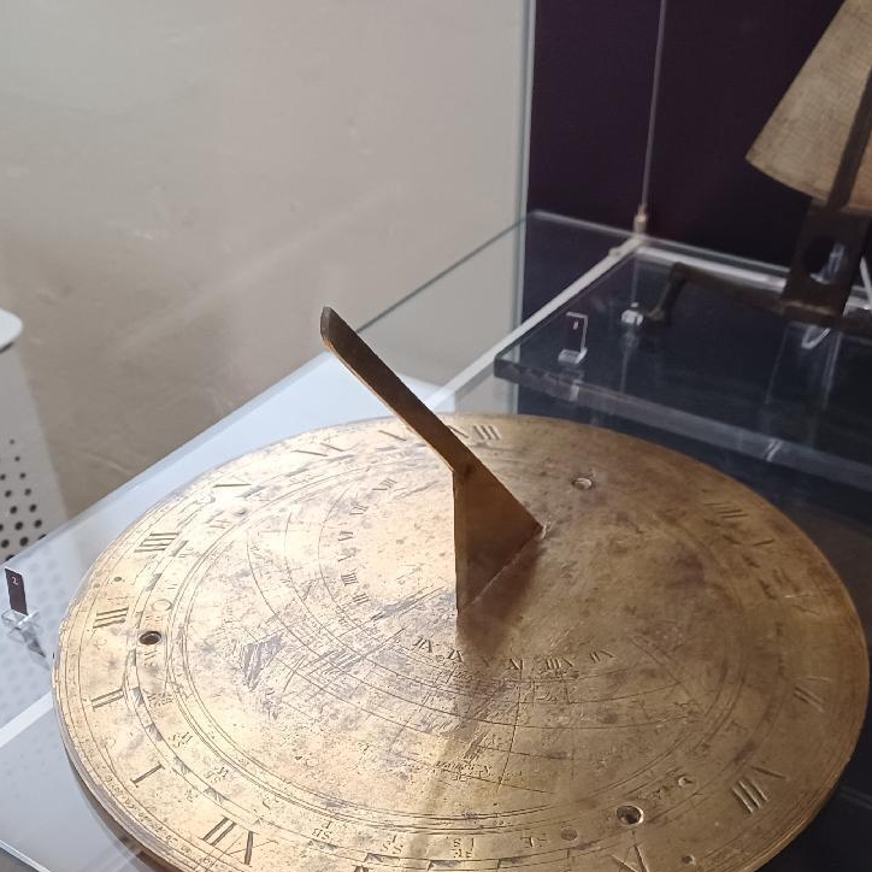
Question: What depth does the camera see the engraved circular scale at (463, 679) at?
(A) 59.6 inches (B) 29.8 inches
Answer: (B)

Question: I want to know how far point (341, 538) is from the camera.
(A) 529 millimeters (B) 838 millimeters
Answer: (B)

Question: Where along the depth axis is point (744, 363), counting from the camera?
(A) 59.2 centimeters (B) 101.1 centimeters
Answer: (B)

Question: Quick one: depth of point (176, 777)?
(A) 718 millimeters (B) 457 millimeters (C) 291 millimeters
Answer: (A)

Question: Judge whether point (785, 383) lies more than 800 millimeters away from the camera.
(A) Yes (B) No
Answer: (A)

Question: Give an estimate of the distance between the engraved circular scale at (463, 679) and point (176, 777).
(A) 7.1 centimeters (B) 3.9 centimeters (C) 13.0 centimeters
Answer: (C)

